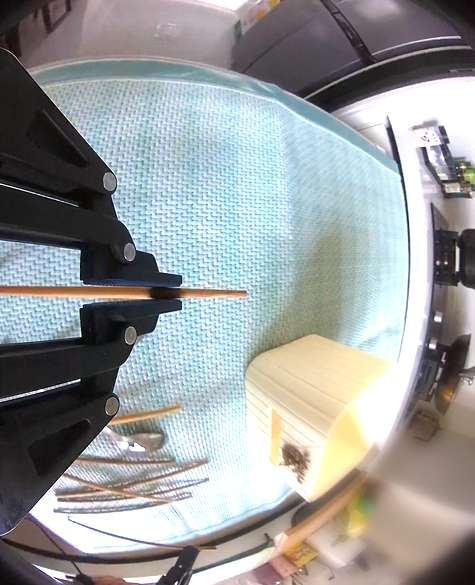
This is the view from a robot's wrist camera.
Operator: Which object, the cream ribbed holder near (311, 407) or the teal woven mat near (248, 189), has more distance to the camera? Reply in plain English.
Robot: The teal woven mat, I'd say.
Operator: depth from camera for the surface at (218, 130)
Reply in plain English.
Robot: 19.4 centimeters, roughly.
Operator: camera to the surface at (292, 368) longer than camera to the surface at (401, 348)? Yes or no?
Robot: No.
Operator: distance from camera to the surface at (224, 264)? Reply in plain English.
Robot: Depth: 21.8 centimeters.
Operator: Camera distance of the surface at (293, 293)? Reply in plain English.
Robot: Around 26.4 centimeters.
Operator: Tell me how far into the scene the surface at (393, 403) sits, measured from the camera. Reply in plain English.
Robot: The camera is 49.9 centimeters from the surface at (393, 403).
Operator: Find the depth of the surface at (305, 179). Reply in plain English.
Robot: Estimated at 25.6 centimeters.
